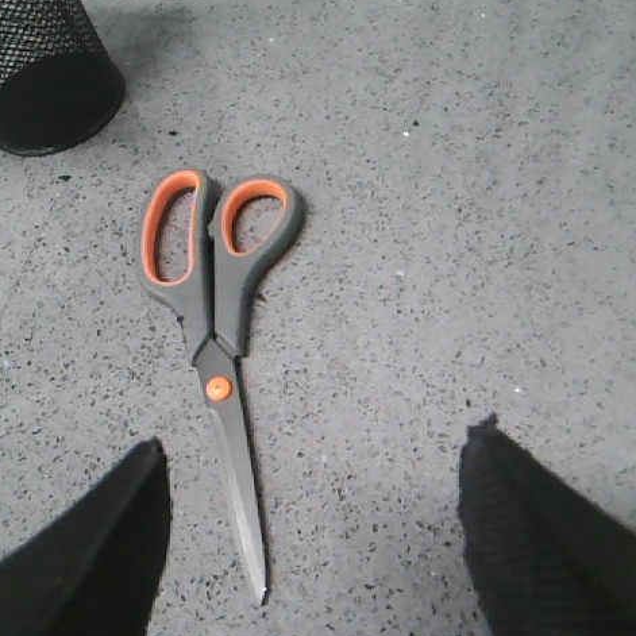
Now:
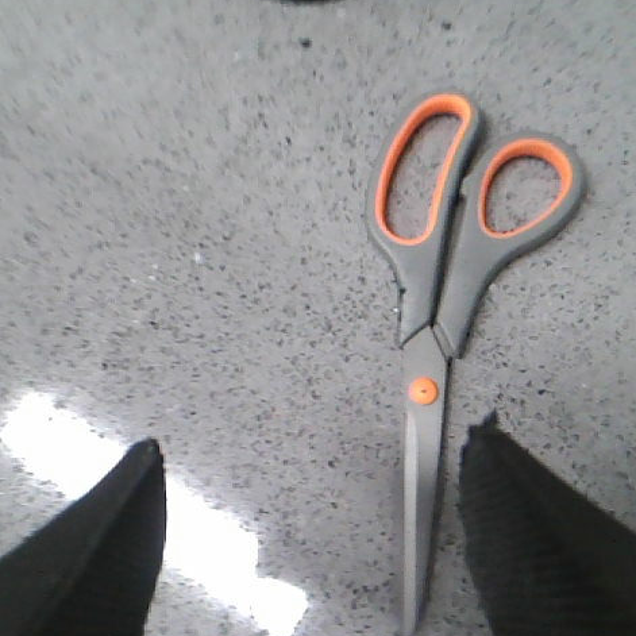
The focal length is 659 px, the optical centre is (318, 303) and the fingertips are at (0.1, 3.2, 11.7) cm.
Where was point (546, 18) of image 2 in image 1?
[245, 106]
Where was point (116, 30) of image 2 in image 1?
out of view
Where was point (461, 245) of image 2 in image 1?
[218, 269]
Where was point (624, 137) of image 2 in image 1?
[323, 163]
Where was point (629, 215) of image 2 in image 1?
[343, 211]
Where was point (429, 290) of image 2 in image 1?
[202, 311]
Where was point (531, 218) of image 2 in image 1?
[267, 234]
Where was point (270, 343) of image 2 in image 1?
[84, 407]
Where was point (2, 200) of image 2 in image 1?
out of view
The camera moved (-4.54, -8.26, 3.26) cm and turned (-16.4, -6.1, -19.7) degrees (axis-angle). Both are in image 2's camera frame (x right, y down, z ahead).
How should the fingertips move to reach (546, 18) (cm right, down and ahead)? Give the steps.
Match in image 1: (245, 106)
Lens distortion: small
Without the rotation = (245, 106) rotated by (16.4, 6.1, 19.7) degrees = (425, -125)
Parallax in y = -125 - 18 = -143 px
Pixels from centre = -125 - 303 = -428 px
Depth = (focal length · move down - pixels from centre · move ahead) / parallax = (659 · (-8.26) - (-428) · 3.26) / (-143) = (-5443.34 - (-1395.28)) / (-143) = -4048.06 / (-143) = 28.3 cm
Right of the camera ≈ 9.7 cm
Down from the camera ≈ -12.1 cm
Offset = (right, down, depth) - fingertips = (9.7, -12.1, 28.3) - (0.1, 3.2, 11.7) = (9.6, -15.3, 16.6) cm
Between the fingers? no
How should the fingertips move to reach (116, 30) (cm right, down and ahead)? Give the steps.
Match in image 1: out of view, so can't triangulate
Estimated depth ≈ 30.5 cm
Right of the camera ≈ -9.2 cm
Down from the camera ≈ -12.5 cm
Offset = (right, down, depth) - fingertips = (-9.2, -12.5, 30.5) - (0.1, 3.2, 11.7) = (-9.3, -15.7, 18.8) cm
Between the fingers? no
